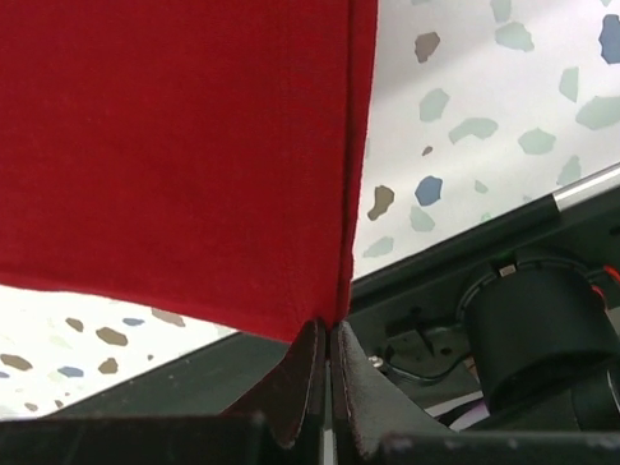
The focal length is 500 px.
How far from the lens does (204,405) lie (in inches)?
13.17

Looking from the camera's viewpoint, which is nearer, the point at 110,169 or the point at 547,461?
the point at 547,461

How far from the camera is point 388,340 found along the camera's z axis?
27.7 centimetres

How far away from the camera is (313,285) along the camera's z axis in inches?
8.32

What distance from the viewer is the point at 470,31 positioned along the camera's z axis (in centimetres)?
18.2

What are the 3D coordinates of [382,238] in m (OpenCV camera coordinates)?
(0.035, 0.003, 0.244)

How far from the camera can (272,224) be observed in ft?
0.671

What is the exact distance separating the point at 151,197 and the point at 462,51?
0.132 metres

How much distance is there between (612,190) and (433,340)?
118mm

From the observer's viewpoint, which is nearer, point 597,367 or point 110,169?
point 597,367

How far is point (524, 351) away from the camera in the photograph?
196mm

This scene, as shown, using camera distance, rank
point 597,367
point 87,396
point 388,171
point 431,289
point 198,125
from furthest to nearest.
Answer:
1. point 87,396
2. point 431,289
3. point 388,171
4. point 198,125
5. point 597,367

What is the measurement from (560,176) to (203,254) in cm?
16.0

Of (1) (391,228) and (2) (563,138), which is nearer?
(2) (563,138)

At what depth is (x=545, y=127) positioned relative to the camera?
0.204 metres

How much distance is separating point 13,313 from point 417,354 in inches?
9.02

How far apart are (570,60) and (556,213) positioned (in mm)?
72

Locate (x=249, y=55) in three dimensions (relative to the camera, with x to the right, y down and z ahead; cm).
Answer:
(-2.0, -6.0, 17.6)

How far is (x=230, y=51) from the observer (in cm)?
17.7

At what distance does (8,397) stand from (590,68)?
385 millimetres

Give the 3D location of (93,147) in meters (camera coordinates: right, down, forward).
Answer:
(-0.083, -0.032, 0.198)

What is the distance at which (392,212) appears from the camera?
23.4 cm

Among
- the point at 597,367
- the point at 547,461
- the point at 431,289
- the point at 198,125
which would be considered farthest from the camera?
the point at 431,289
